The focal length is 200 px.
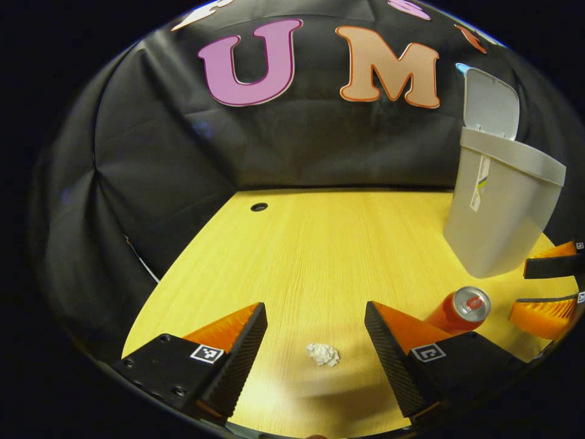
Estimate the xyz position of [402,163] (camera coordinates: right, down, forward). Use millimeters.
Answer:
(313, -189, 478)

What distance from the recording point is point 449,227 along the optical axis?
0.308 metres

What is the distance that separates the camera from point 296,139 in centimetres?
47.5

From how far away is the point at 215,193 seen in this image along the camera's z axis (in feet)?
1.979

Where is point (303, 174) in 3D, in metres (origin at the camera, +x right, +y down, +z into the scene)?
(0.030, -0.145, 0.543)

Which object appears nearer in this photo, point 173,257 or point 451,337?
point 451,337

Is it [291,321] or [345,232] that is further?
[345,232]

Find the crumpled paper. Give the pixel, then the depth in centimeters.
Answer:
(322,355), 18.3 centimeters

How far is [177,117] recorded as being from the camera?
1.343 feet

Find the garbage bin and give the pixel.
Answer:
(499, 213)

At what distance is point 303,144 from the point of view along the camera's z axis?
1.578 ft

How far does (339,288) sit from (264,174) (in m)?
0.422

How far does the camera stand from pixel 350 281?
0.285 metres

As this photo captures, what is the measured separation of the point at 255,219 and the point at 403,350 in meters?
0.460

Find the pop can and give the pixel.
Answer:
(457, 310)

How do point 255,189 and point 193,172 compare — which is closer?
point 193,172

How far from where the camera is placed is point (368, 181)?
1.737ft

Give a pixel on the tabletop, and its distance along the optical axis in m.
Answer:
(316,244), 0.381 m

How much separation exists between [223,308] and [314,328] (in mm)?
146

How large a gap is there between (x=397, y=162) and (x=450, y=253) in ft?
1.074

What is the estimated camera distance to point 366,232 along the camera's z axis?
391 millimetres
